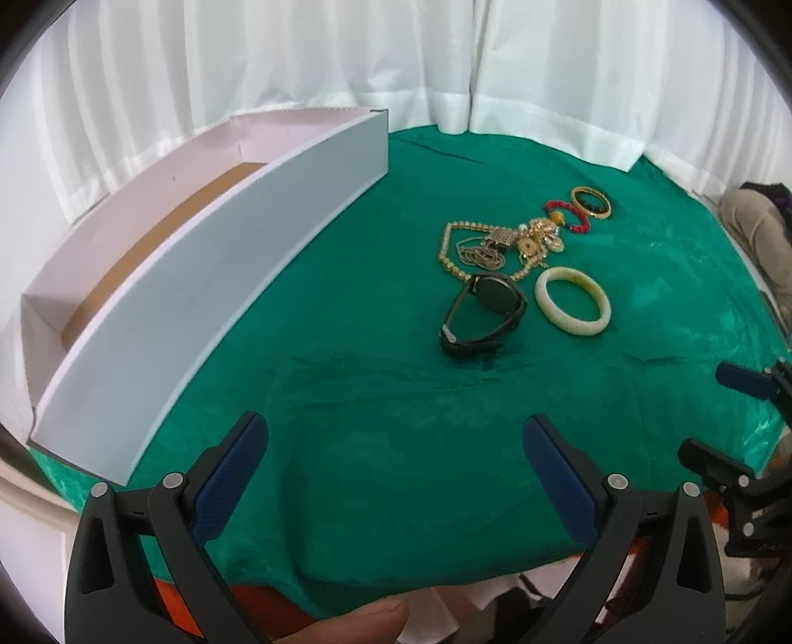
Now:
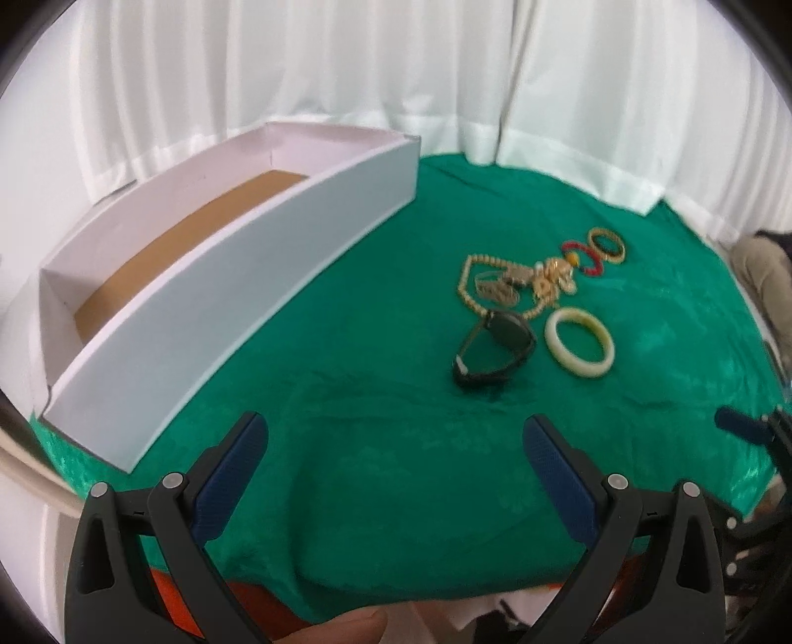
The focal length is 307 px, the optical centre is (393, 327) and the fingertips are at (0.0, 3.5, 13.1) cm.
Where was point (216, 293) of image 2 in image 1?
[188, 287]
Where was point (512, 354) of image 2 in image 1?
[502, 318]
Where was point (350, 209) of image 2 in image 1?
[320, 187]
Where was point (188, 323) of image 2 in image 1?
[163, 321]
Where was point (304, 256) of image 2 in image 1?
[276, 239]
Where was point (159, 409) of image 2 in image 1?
[145, 415]
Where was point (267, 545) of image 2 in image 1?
[262, 547]
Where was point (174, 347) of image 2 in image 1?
[152, 348]
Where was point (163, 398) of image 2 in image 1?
[147, 403]
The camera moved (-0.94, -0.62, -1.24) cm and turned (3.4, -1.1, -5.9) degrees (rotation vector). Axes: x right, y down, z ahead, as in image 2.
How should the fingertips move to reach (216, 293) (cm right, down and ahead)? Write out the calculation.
Match in image 1: (188, 287)
Lens distortion: too large to triangulate
Depth ≈ 19.4 cm
Right of the camera ≈ -12.9 cm
Down from the camera ≈ -2.5 cm
From the fingertips = (right, down, depth) − fingertips = (-12.9, -2.5, 19.4) − (0.0, 3.5, 13.1) = (-12.9, -6.0, 6.3) cm
If I closed now, would that point be between the fingertips? no
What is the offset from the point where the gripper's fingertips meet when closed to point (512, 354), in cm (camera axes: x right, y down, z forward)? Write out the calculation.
Match in image 1: (502, 318)
Lens distortion: small
Corrected for the turn = (502, 318) rotated by (-3.4, 1.1, 5.9) degrees = (508, 348)
Disparity in y = 348 − 354 = -6 px, too small to triangulate
Depth ≈ 24.6 cm
Right of the camera ≈ 10.0 cm
Down from the camera ≈ 2.2 cm
From the fingertips = (right, down, depth) − fingertips = (10.0, 2.2, 24.6) − (0.0, 3.5, 13.1) = (10.0, -1.3, 11.5) cm
If I closed now, would that point be between the fingertips? no
